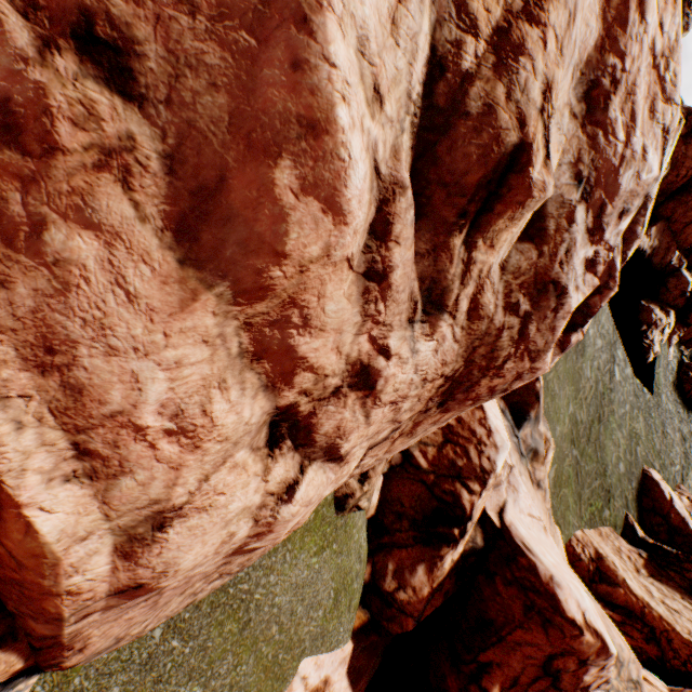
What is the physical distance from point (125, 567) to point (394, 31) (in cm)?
336

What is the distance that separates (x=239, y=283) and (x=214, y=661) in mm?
4882

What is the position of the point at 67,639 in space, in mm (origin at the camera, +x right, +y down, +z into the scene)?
(-1894, 1997, 2354)

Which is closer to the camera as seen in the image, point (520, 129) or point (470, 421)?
point (520, 129)

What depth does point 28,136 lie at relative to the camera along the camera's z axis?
1.37m

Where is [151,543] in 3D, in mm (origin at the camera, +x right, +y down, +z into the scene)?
(-1177, 1196, 2098)

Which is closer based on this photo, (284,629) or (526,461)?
(284,629)

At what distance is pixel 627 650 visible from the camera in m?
9.88

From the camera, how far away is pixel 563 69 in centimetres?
235

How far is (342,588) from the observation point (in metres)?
6.04

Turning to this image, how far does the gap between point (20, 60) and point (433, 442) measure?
796cm

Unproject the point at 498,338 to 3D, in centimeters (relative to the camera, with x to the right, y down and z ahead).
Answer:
(137, -6, 311)

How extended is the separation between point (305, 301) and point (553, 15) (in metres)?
2.36

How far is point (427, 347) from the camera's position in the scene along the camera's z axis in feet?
9.25

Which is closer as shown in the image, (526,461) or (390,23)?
(390,23)

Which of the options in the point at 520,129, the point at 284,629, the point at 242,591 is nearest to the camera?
the point at 520,129

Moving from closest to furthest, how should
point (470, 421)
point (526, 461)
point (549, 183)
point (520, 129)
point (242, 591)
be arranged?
point (520, 129), point (549, 183), point (242, 591), point (470, 421), point (526, 461)

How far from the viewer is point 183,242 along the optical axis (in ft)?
5.37

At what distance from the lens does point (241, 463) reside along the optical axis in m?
2.30

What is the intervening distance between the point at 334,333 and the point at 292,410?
0.63 metres

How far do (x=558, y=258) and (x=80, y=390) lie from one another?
361 centimetres

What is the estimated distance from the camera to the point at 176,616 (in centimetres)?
379

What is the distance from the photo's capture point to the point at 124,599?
229 cm
